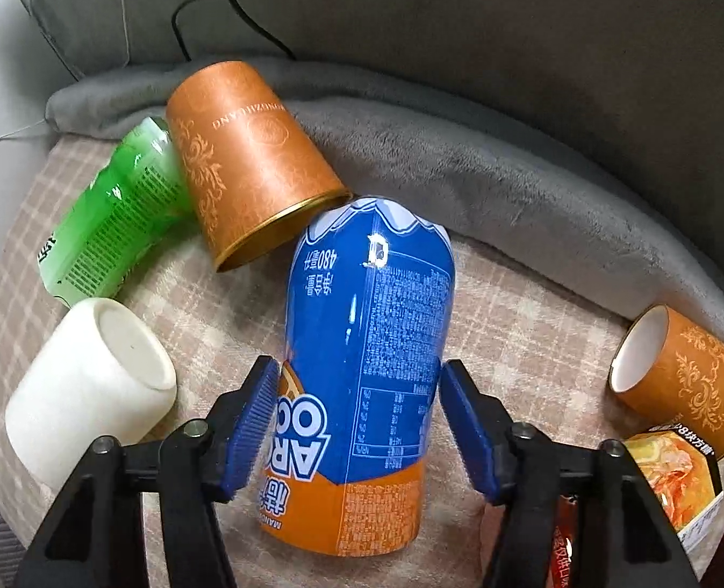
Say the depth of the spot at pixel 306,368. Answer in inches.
Roughly 4 inches from the viewpoint.
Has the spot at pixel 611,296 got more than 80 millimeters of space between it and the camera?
Yes
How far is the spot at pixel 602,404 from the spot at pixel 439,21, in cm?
I'd say 22 centimeters.
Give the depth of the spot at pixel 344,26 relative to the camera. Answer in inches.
I'd estimate 5 inches.
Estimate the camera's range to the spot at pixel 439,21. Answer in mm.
Its depth is about 110 millimeters.
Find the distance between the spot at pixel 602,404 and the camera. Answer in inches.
Close to 6 inches.
